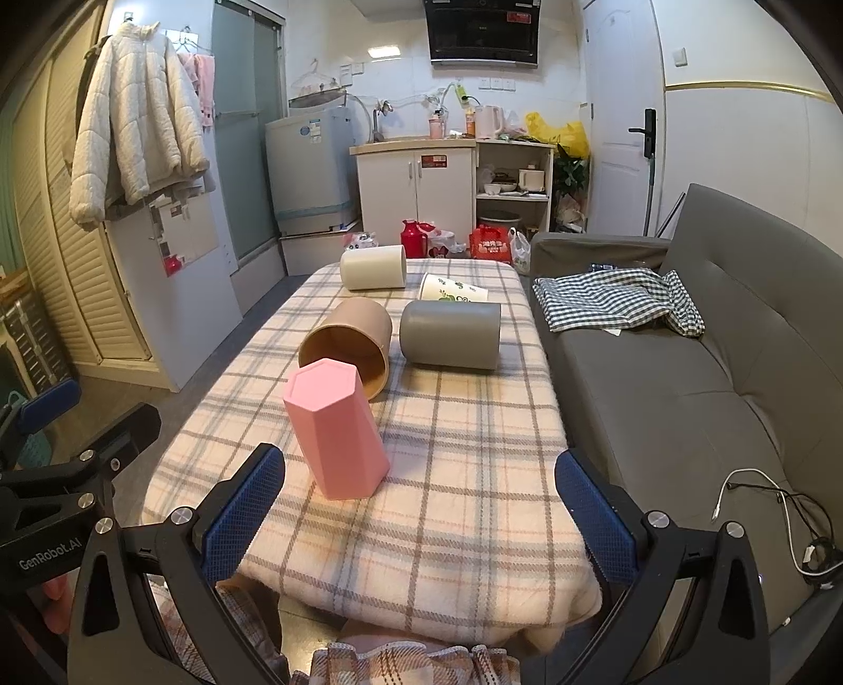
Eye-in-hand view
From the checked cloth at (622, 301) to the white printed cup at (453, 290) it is 0.680 meters.
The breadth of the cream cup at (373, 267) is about 0.070 meters.
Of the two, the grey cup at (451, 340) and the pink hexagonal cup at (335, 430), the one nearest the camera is the pink hexagonal cup.
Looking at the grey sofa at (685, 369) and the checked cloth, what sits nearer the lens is the grey sofa.
